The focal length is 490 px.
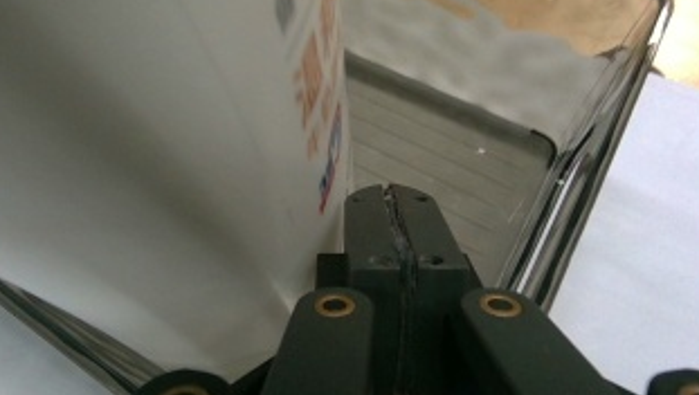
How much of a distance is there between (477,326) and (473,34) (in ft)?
0.451

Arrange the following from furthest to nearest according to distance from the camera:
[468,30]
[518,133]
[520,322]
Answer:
1. [518,133]
2. [468,30]
3. [520,322]

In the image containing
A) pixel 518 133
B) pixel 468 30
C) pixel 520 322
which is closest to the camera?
pixel 520 322

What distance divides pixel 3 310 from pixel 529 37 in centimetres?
20.6

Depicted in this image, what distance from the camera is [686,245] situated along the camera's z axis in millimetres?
175

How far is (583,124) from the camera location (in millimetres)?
163

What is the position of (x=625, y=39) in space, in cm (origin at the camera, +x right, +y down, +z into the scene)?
(8.2, -4.7, 14.5)

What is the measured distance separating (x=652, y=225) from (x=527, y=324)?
14.2 cm

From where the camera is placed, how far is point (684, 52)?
0.788ft

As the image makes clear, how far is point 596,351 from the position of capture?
158mm

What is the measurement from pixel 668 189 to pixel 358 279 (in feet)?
0.524

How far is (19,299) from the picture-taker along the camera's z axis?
17.1cm

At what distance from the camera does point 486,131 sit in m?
0.198

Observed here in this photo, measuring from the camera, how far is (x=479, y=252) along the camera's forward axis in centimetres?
17.5

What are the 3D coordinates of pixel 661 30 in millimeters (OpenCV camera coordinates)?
(80, -43, 126)

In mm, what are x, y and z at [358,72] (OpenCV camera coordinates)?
(4, -55, 214)

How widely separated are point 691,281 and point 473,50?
4.38 inches

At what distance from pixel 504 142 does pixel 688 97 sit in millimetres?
83

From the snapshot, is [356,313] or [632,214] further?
[632,214]

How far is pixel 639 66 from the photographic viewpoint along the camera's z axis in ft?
0.393

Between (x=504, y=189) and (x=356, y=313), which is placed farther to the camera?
(x=504, y=189)

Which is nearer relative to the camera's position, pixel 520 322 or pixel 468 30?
pixel 520 322

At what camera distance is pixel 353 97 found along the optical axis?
0.682 ft
